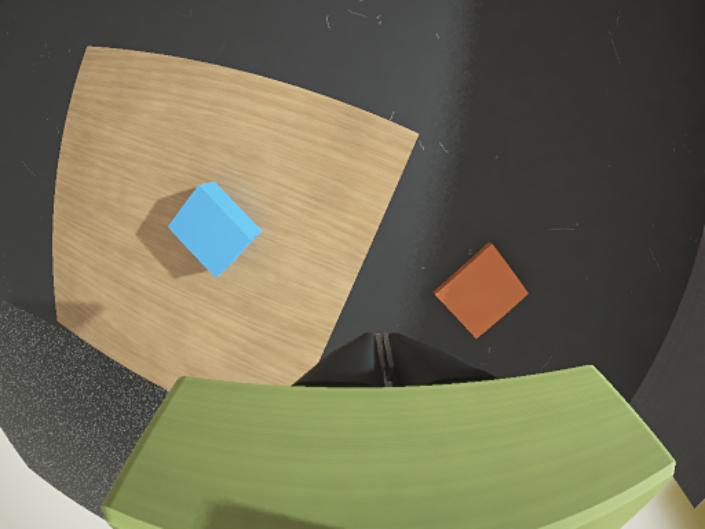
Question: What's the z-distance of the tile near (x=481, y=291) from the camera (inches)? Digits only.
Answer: 9.8

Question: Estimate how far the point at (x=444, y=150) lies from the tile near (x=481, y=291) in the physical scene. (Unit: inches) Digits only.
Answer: 4.7

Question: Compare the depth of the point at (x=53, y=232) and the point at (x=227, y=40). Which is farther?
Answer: point at (x=53, y=232)

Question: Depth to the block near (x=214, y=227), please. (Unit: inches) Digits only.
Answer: 8.5

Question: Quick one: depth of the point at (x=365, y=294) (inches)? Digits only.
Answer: 10.2

